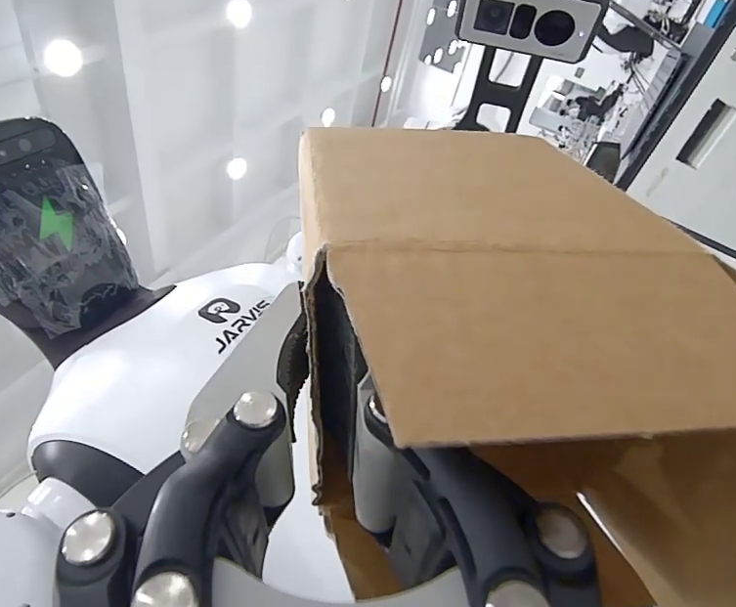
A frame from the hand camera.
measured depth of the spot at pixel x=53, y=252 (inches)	17.4
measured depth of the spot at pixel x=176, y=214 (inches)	169.1
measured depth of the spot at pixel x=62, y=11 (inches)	115.9
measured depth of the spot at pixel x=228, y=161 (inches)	179.9
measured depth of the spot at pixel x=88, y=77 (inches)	129.1
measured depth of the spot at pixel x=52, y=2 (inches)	112.9
